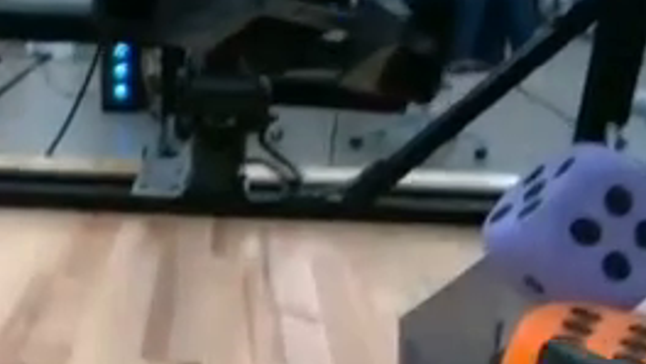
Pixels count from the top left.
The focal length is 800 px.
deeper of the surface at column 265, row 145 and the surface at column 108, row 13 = The surface at column 265, row 145
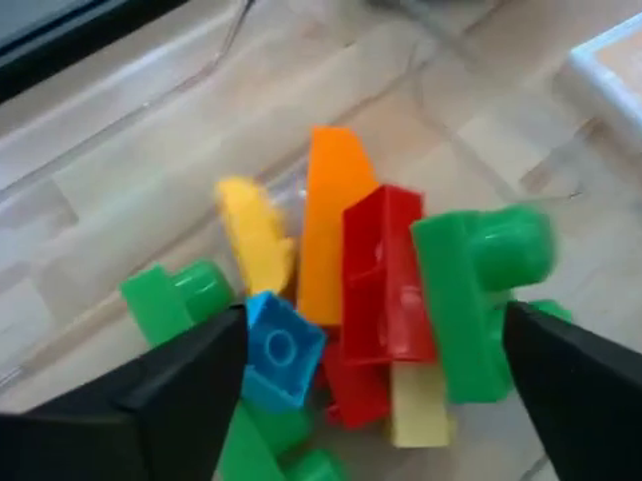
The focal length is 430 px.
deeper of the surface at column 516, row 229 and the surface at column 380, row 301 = The surface at column 380, row 301
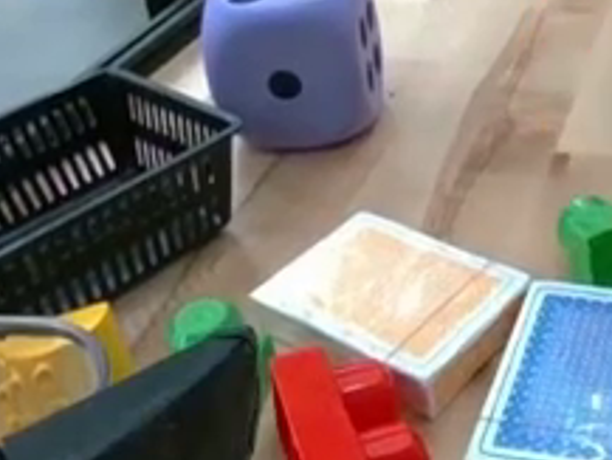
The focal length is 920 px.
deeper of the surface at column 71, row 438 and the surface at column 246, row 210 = The surface at column 246, row 210
